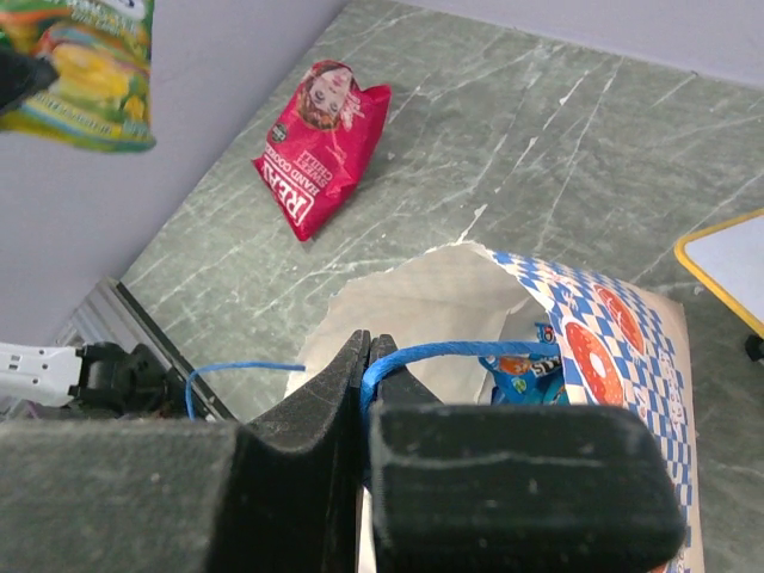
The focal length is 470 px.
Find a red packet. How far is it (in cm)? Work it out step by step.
Location: (320, 141)
Edges: (282, 210), (357, 84)
Size in pixels = √((357 − 282)² + (210 − 84)²) = 147 px
Real size ≈ 20.8 cm
Depth = focal length × real size ÷ size in pixels = 470 × 20.8 ÷ 147 = 66.5 cm
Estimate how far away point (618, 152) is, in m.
0.575
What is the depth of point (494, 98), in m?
0.677
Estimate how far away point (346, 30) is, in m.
0.865
